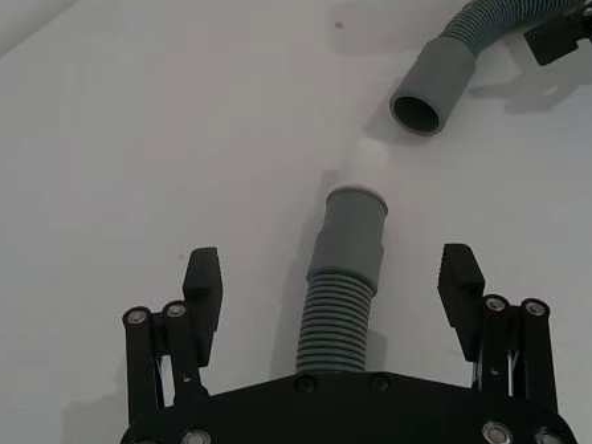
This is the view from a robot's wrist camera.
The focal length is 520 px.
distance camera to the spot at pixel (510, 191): 21.5 cm
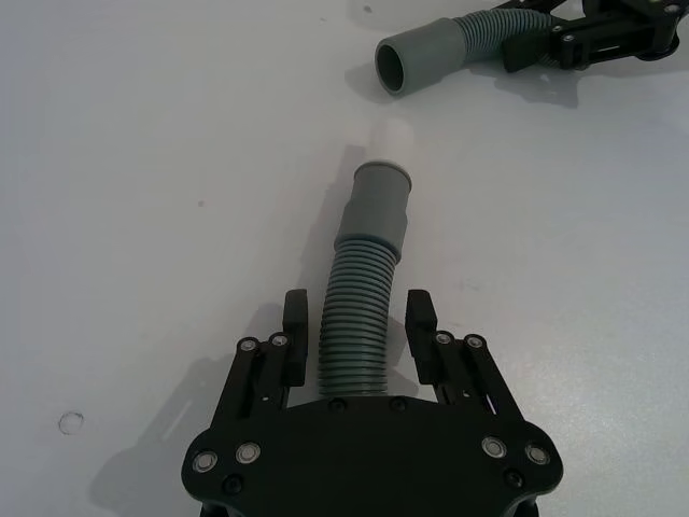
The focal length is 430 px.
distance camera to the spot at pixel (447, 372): 13.9 cm
